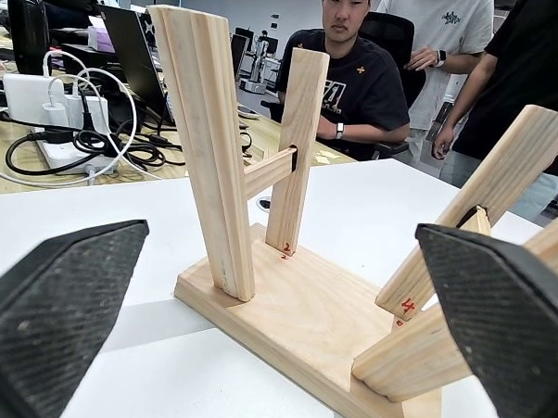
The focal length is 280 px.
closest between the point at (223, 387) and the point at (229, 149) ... The point at (229, 149).
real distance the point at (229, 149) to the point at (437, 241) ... 119 mm.
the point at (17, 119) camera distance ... 450 mm.
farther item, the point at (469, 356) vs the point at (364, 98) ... The point at (364, 98).
